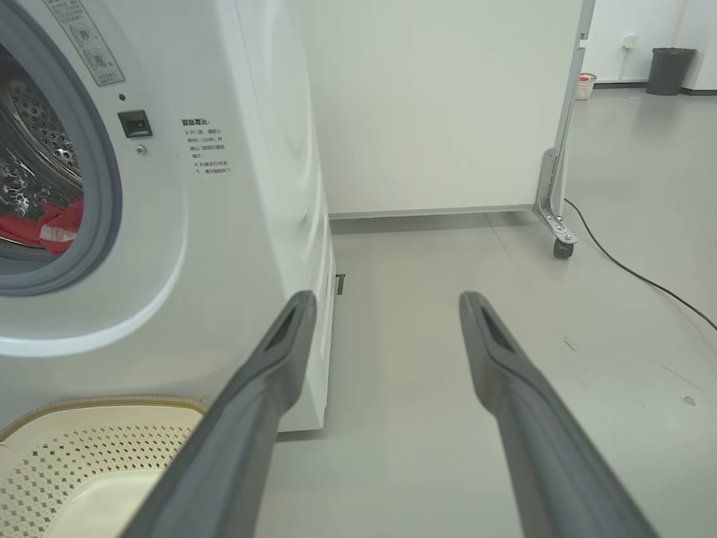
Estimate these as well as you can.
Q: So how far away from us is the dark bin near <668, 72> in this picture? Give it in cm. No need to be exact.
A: 227 cm
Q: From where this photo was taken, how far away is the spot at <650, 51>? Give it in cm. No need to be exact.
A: 241 cm
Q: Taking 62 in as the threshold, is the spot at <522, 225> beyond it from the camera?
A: No
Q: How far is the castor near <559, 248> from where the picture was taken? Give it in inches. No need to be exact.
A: 35 in
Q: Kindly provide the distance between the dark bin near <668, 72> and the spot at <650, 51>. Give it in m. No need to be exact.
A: 0.25 m
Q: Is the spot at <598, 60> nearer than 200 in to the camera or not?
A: Yes
